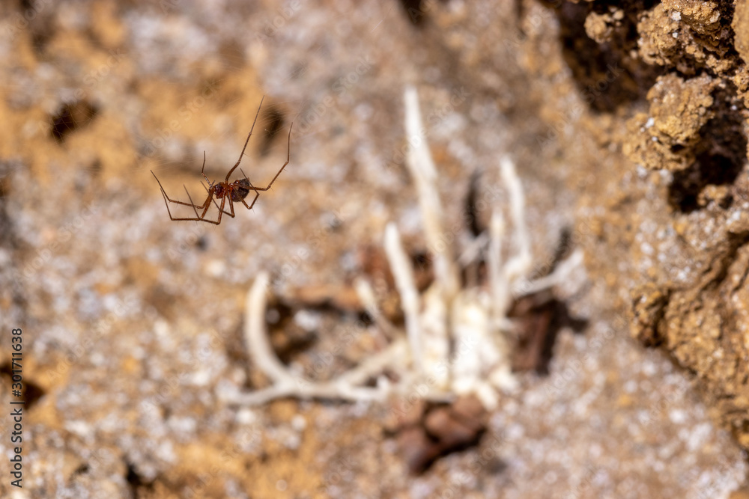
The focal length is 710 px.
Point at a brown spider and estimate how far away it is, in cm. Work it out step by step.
Pixel: (225, 187)
Opposite edges: (174, 220), (290, 145)
Span in the image = √((290 - 174)² + (220 - 145)²) = 138 px
True span ≈ 1.1 cm
Depth = focal length · true span / span in the image = 710 · 1.1 / 138 = 5.7 cm
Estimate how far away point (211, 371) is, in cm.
6.5
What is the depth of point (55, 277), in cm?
6.9
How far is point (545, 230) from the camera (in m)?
0.072
